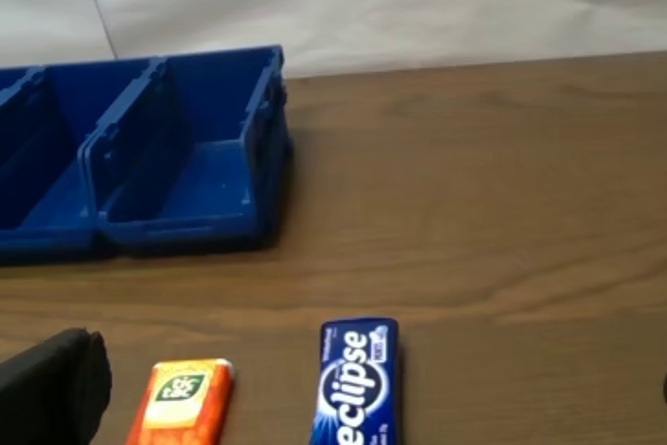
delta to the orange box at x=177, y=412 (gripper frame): Left 9.9 centimetres; down 15.6 centimetres; forward 10.5 centimetres
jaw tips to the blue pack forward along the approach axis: 10.9 centimetres
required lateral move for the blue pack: Left
